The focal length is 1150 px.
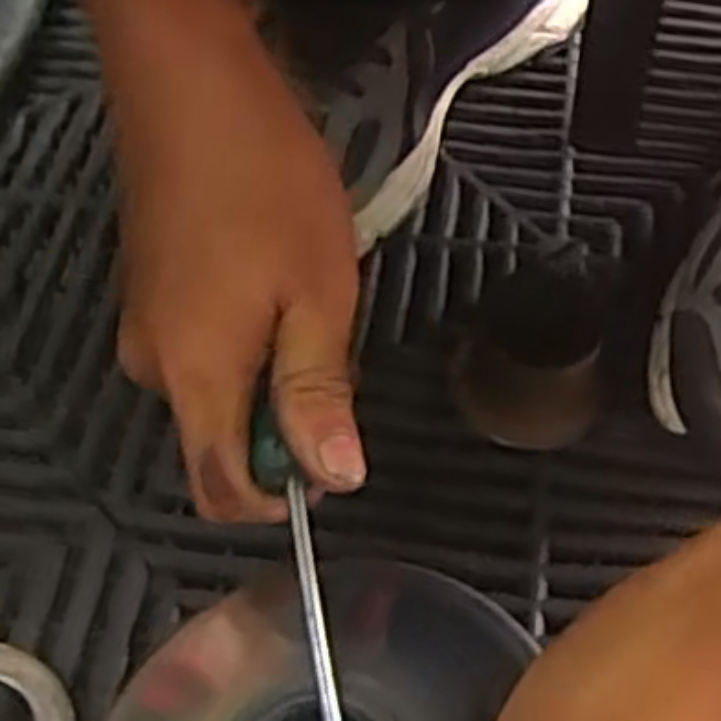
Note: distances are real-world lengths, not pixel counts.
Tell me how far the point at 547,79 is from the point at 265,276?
10.66 inches

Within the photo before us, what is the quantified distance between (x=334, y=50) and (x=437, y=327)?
0.107 metres

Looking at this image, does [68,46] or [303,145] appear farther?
[68,46]

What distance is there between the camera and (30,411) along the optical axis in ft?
1.385

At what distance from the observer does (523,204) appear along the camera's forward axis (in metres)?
0.487

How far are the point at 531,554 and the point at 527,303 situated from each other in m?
0.108

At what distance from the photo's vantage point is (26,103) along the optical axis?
0.523 meters

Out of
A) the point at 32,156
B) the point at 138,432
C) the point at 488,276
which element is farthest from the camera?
the point at 32,156

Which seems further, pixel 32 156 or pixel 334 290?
pixel 32 156

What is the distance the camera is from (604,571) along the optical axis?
15.06 inches

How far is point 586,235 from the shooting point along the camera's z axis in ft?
1.550

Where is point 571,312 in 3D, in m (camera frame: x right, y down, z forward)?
(0.084, -0.019, 0.449)

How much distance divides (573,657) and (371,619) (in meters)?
0.095

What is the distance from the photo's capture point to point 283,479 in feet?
1.077

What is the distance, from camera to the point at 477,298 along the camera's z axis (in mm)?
450

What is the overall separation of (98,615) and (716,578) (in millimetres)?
204

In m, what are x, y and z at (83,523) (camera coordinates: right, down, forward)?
(-0.092, 0.055, 0.393)

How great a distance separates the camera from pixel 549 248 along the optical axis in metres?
0.467

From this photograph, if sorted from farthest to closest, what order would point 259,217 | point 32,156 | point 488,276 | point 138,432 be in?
point 32,156, point 488,276, point 138,432, point 259,217

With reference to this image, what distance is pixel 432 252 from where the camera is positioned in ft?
1.548

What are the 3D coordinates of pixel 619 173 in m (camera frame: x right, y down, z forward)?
(0.113, -0.082, 0.496)

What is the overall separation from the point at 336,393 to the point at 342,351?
1.2cm

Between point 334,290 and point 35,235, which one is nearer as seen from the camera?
point 334,290
